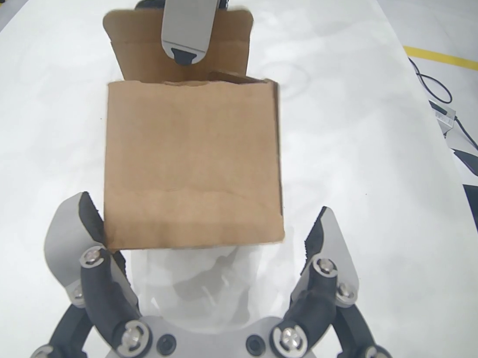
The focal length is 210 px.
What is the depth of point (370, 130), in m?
0.223
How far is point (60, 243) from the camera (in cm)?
7.8
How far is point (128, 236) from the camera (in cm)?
9.3
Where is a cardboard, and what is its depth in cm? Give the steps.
Location: (192, 168)
Edges: (106, 130), (277, 124)
Span in the image = √((277 - 106)² + (130 - 124)²) = 171 px
True span ≈ 8.4 cm
Depth = focal length · true span / span in the image = 210 · 8.4 / 171 = 10.3 cm
